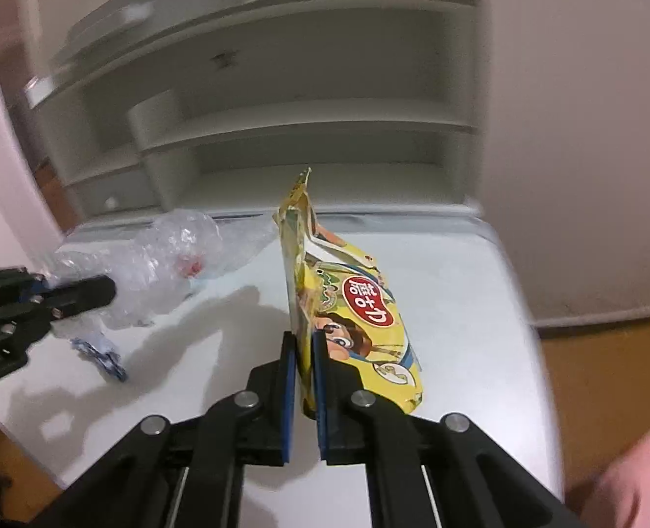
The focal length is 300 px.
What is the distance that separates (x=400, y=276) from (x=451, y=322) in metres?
0.076

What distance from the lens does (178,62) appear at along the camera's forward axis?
39.8 cm

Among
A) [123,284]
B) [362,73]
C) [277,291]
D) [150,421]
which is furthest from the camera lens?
[362,73]

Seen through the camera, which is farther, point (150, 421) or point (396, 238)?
point (396, 238)

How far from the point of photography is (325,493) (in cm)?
16.4

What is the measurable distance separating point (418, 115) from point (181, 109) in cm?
41.3

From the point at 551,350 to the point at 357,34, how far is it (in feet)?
3.791

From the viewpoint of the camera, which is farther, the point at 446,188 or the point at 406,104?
the point at 446,188

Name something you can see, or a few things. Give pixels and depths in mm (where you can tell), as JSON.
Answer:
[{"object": "brown floor", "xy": [616, 353]}, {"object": "flattened yellow snack box", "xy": [351, 309], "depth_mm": 153}, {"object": "blue-white wrapper", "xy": [101, 353], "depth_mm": 230}]

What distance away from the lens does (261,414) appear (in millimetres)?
73

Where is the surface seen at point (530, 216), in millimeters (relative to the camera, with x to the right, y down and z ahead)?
(492, -115, 590)

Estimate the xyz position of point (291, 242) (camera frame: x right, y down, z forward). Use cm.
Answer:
(-1.4, -0.9, 12.5)

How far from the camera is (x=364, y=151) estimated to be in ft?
1.664

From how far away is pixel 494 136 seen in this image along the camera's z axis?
1.611ft

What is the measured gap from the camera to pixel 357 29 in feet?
1.176

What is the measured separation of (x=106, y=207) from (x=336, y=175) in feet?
1.488

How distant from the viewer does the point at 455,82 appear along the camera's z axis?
345mm

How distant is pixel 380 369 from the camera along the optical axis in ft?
0.435
